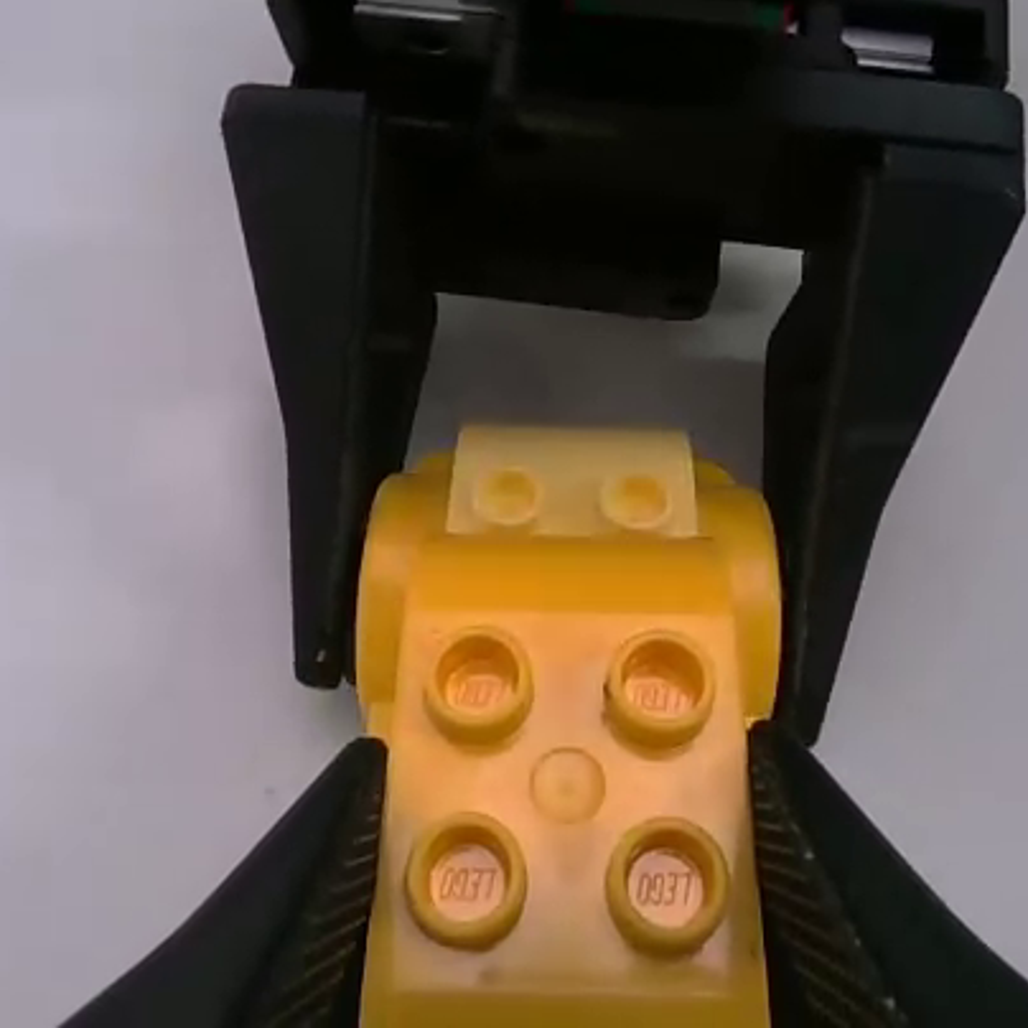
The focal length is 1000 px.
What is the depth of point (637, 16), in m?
0.121
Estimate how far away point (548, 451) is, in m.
0.125
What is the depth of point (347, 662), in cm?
13.5
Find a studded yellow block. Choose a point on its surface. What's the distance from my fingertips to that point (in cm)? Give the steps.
Where the fingertips would meet: pixel (566, 787), depth ≈ 9.5 cm
Studded yellow block: pixel (566, 685), depth ≈ 9.0 cm
Ahead = object depth - fingertip depth = 9.0 - 9.5 = -0.5 cm
Right of the fingertips ≈ 0.0 cm
Down from the fingertips ≈ -1.1 cm
Total distance = √(ahead² + right² + down²) = √((-0.5)² + 0.0² + (-1.1)²) = 1.2 cm
